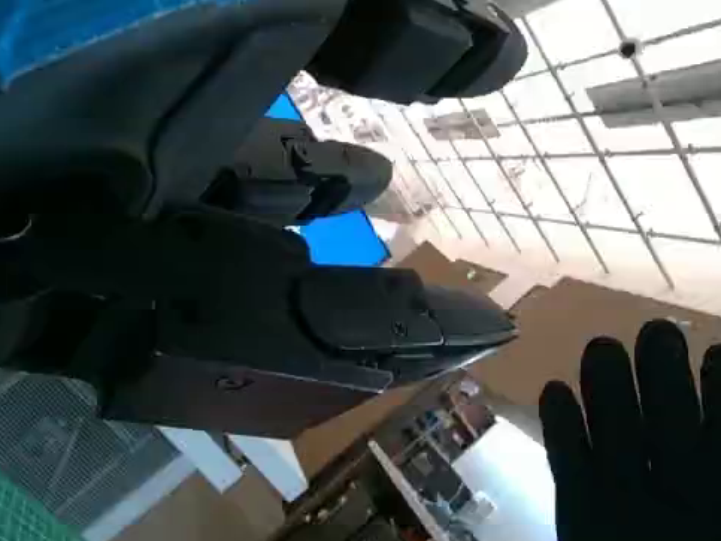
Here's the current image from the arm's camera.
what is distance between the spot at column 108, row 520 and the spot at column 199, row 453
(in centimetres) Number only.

36.9

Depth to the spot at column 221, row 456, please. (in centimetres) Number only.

101.8

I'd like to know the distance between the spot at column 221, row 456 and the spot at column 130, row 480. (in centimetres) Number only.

32.6

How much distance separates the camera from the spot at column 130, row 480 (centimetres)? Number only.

120.6

